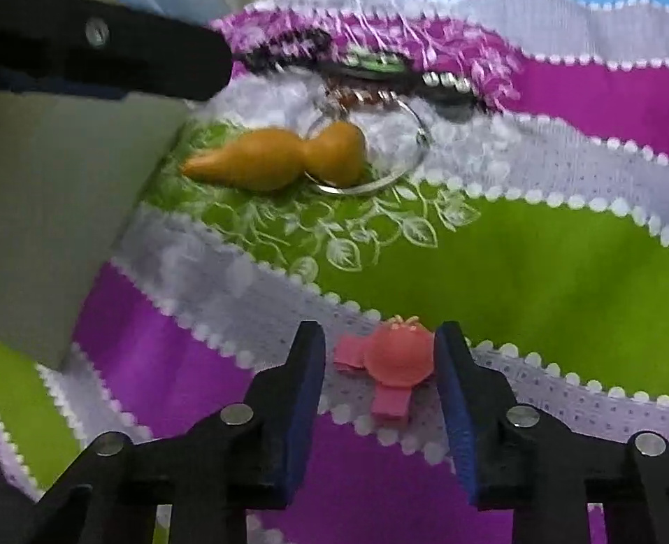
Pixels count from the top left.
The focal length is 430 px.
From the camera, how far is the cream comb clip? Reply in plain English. No cream comb clip in view, so I can't say.
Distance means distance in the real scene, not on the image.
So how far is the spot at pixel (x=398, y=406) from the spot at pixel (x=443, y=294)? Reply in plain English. The spot at pixel (x=443, y=294) lies at a distance from the spot at pixel (x=398, y=406) of about 1.8 inches.
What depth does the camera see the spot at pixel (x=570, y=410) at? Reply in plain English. The image puts the spot at pixel (x=570, y=410) at a depth of 4.6 inches.
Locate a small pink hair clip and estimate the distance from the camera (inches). (x=399, y=362), 5.2 inches
